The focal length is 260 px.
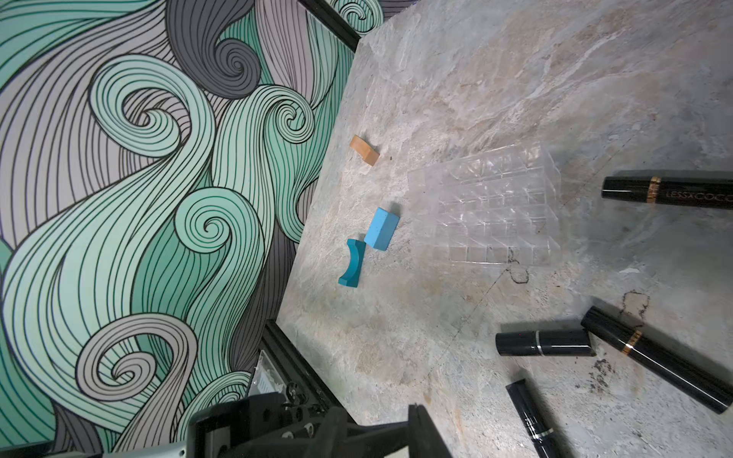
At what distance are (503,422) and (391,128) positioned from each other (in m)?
0.391

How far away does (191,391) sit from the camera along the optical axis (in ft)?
1.829

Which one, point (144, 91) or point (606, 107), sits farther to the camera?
point (144, 91)

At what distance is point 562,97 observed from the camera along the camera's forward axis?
258 mm

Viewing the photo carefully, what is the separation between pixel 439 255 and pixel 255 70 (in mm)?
534

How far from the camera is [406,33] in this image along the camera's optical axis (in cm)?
44.4

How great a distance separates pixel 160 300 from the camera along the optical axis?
0.494m

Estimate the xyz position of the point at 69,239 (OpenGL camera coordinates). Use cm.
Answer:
(-48.0, -2.0, -40.7)

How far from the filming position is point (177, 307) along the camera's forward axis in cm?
51.6

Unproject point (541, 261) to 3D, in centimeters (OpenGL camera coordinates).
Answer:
(16.3, -3.2, -24.8)

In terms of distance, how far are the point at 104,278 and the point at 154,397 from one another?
0.827 ft

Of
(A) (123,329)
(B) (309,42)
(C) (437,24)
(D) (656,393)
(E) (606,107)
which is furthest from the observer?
(B) (309,42)

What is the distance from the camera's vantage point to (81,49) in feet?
1.290

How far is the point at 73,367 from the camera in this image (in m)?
0.437

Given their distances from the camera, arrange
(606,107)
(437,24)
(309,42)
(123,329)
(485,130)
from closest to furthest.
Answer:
(606,107) < (485,130) < (437,24) < (123,329) < (309,42)

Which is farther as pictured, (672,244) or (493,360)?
(493,360)

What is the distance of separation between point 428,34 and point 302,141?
0.365 m

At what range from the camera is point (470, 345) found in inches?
11.18

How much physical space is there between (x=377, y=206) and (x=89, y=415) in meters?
0.622

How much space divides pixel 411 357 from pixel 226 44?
0.628 metres

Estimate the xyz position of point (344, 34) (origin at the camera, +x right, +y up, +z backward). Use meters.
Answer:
(-0.071, 0.449, -0.646)

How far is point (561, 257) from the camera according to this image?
0.780 feet
